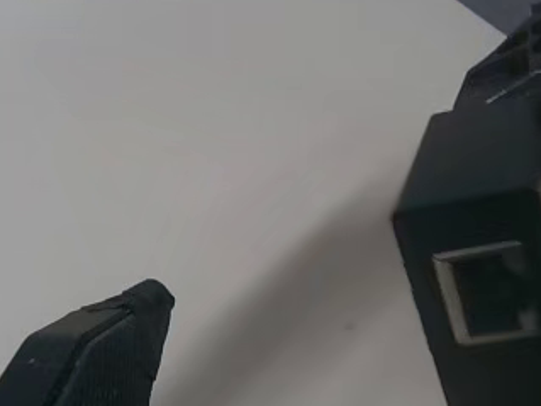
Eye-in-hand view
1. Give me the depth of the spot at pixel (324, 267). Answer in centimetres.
26.6
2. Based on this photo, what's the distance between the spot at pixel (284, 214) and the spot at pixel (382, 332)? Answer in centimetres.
6.5
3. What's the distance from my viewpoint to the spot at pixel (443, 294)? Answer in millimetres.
85
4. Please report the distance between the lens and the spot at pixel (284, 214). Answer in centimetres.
28.1
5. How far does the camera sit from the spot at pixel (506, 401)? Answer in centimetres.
8.8
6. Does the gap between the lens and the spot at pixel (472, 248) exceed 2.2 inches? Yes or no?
yes
